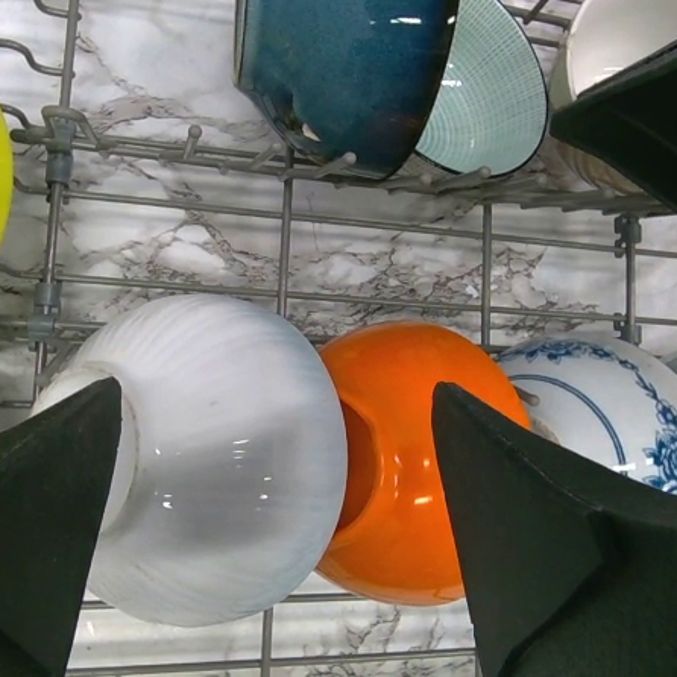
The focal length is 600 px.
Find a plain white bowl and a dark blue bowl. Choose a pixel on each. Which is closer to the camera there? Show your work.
Plain white bowl: pixel (228, 483), depth ≈ 17.9 cm
Dark blue bowl: pixel (343, 32), depth ≈ 20.1 cm
Depths: 17.9 < 20.1
Closer to the camera: plain white bowl
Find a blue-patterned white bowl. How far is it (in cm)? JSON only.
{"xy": [612, 404], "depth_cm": 22.4}
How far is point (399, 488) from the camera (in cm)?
20.1
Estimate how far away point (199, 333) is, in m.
0.193
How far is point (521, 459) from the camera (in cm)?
9.4
